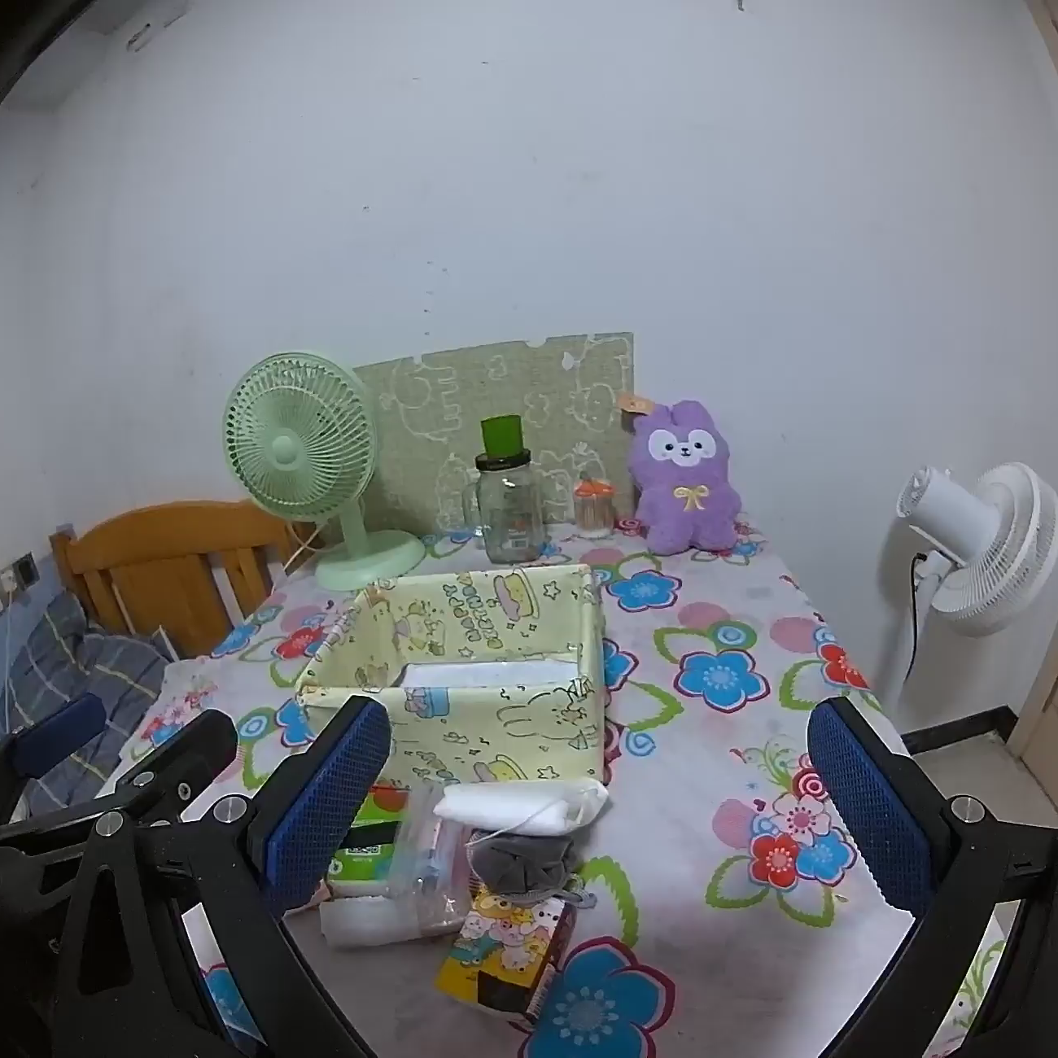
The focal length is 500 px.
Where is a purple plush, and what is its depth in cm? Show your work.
Position in the image: (685, 479)
Edge pixels: (634, 485), (728, 472)
Span in the image = sqrt((728 - 634)^2 + (485 - 472)^2) = 95 px
Actual span ≈ 12.9 cm
Distance = focal length * actual span / span in the image = 500 * 12.9 / 95 = 67.9 cm
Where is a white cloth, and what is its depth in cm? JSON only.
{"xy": [522, 802], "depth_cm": 22.7}
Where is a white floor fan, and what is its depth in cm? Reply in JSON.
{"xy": [986, 544], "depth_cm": 58.7}
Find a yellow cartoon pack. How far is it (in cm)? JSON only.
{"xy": [506, 949], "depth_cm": 19.1}
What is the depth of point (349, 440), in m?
0.521
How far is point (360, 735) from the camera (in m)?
0.093
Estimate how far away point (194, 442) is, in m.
0.701
